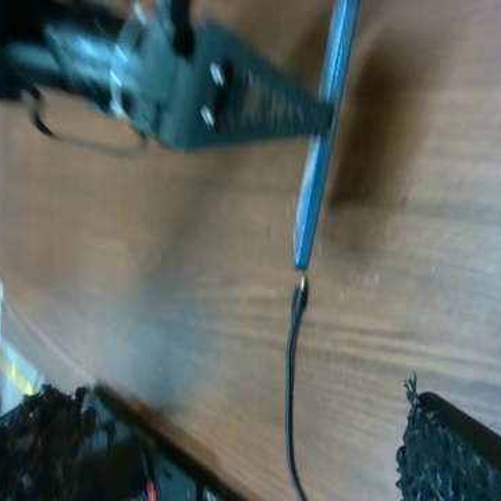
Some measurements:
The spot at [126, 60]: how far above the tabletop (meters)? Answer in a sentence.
Relative to the tabletop, the height of the spot at [126, 60] is 0.178 metres.
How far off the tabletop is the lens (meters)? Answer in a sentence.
The lens's height over the tabletop is 0.310 metres.
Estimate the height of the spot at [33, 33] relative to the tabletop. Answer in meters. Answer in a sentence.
The spot at [33, 33] is 0.212 metres above the tabletop.
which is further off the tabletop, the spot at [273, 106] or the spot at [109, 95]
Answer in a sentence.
The one that's higher is the spot at [109, 95].
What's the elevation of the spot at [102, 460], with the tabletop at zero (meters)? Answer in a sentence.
Measured up from the tabletop, the spot at [102, 460] is at 0.078 metres.
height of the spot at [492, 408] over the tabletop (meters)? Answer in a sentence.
The spot at [492, 408] is 0.000 metres above the tabletop.
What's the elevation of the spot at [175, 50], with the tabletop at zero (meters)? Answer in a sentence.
Relative to the tabletop, the height of the spot at [175, 50] is 0.168 metres.
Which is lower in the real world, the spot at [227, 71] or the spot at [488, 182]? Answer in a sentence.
The one that's lower is the spot at [488, 182].
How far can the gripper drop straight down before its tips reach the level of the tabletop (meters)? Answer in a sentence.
To bring its tips level with the tabletop, the hand must descend 0.242 metres.
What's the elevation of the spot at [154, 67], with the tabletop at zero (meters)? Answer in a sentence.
The spot at [154, 67] is 0.173 metres above the tabletop.
